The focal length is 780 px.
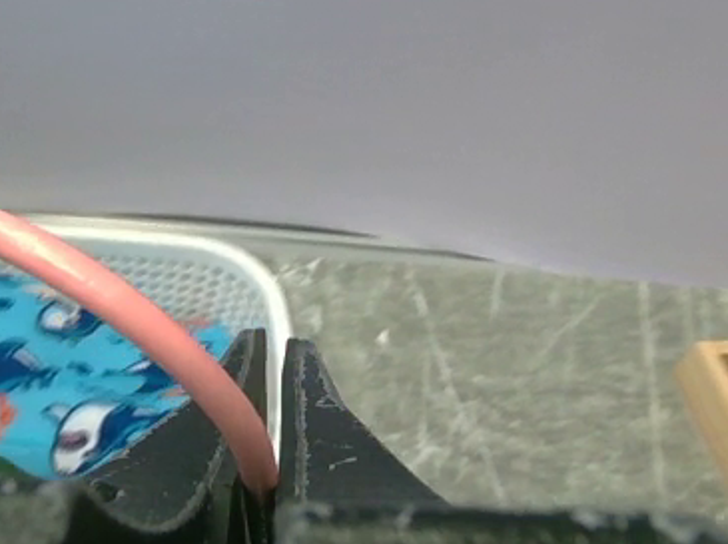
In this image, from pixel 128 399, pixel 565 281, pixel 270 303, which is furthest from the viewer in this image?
pixel 565 281

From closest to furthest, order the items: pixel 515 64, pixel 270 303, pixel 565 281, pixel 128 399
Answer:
pixel 128 399, pixel 270 303, pixel 515 64, pixel 565 281

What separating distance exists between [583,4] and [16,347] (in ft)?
1.573

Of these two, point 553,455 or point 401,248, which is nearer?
point 553,455

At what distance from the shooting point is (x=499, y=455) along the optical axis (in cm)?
62.8

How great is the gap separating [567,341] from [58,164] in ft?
1.569

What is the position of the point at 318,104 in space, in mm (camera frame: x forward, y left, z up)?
(636, 38, 137)

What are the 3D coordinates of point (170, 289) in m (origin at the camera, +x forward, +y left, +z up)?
(0.617, 0.155, -0.014)

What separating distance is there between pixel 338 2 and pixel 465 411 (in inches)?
13.28

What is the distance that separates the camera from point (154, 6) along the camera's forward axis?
0.557 meters

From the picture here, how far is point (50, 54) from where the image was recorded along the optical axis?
22.76 inches

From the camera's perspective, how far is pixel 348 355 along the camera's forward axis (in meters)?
0.661

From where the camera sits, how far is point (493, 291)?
74.5 cm

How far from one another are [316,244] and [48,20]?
30.5 centimetres

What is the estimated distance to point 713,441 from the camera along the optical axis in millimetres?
665

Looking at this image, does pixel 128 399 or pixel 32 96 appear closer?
pixel 128 399

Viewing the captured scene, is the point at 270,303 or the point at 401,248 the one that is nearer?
the point at 270,303

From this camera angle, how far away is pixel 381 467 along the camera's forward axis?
86mm

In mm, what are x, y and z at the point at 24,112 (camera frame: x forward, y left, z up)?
(615, 276, 130)

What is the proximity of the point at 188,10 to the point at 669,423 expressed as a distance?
1.699 feet

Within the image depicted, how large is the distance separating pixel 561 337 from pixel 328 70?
0.321 meters

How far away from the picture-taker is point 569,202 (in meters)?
0.732

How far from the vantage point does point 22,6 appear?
54.6 cm
